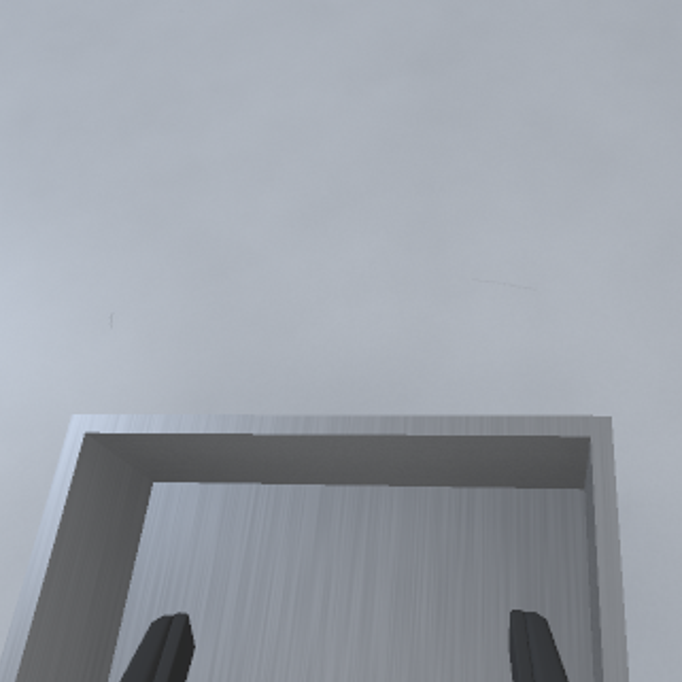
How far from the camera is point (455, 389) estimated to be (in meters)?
0.190

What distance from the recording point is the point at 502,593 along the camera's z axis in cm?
16.5

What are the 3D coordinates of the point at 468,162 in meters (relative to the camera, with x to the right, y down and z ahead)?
(0.036, -0.050, 0.220)

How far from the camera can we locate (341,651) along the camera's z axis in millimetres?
168

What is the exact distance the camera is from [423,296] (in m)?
0.204

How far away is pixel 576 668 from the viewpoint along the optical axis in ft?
0.511

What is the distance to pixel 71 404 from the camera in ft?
0.697

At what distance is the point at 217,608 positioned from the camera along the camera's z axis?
177 millimetres

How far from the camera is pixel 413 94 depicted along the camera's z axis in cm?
23.6

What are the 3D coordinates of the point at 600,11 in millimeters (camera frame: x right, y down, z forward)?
(79, -101, 235)
